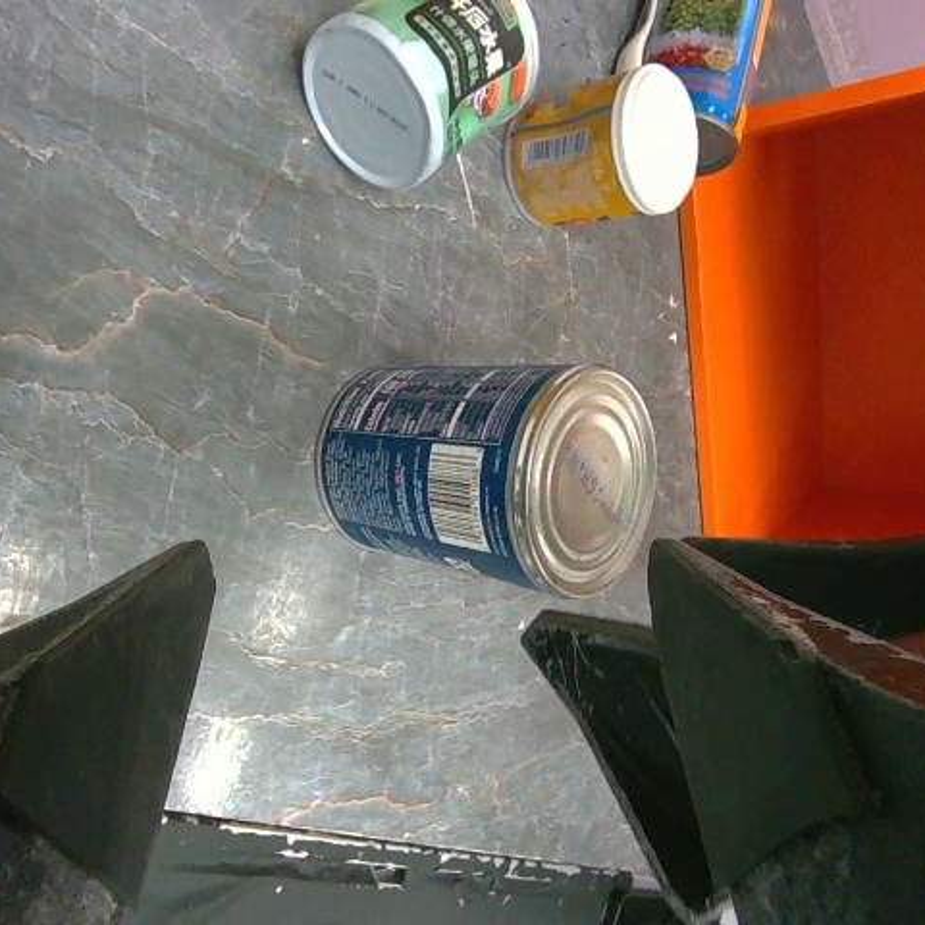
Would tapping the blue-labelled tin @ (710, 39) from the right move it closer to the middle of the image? yes
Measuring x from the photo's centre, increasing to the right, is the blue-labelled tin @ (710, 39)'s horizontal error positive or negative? positive
